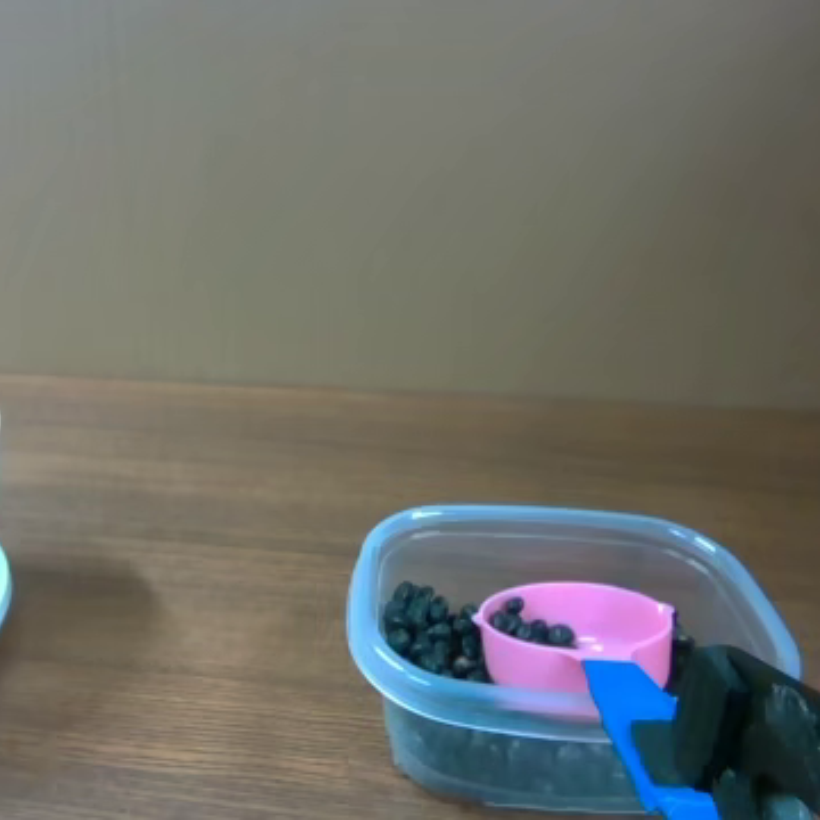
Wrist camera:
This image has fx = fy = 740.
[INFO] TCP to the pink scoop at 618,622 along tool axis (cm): 17.6
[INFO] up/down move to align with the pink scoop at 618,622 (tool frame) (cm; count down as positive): 14.2
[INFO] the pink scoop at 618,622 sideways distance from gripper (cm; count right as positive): 11.7
